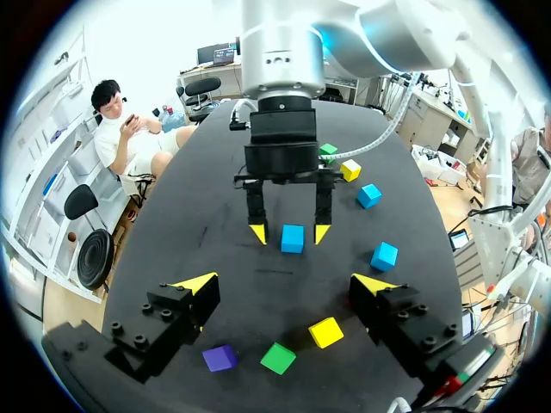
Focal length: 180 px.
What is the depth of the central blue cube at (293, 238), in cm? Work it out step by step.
True size ≈ 4.0 cm
Endpoints: (293, 225), (293, 253)
Size in the image = 253 - 225 = 28 px
Distance = focal length × true size / size in the image = 180 × 4.0 / 28 = 25.7 cm
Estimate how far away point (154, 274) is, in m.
0.23
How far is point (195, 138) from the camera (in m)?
0.47
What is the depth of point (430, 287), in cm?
21.8
